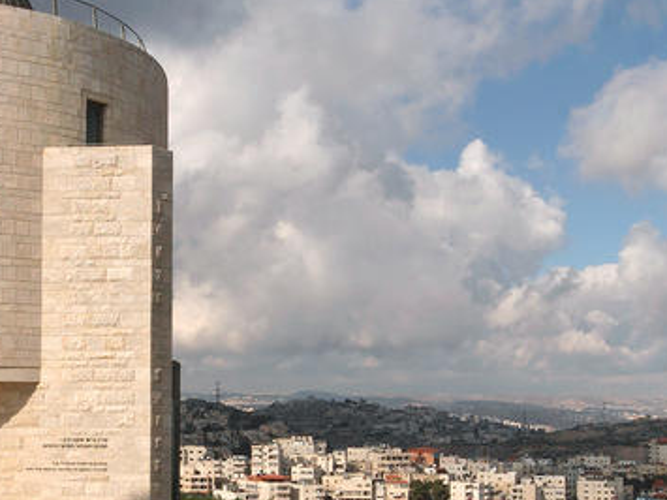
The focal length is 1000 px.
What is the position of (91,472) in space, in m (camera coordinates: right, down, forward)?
(-5.03, 4.60, 20.00)

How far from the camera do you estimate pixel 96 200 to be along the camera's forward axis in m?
20.9

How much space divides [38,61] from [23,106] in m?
1.10

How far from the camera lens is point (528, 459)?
1787 inches

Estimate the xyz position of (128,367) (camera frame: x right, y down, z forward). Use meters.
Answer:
(-4.25, 2.42, 20.28)

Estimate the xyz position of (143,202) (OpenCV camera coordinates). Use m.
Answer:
(-3.99, -0.98, 20.85)

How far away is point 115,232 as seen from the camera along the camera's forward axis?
20768 millimetres

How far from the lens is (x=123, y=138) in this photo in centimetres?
2330

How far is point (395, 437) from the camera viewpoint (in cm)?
6465

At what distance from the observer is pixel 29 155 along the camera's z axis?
21.1 metres

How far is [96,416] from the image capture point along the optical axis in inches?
795

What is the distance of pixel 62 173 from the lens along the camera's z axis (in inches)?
831

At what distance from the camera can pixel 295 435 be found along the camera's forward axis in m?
55.8

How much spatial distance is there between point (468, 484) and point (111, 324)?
2293 centimetres
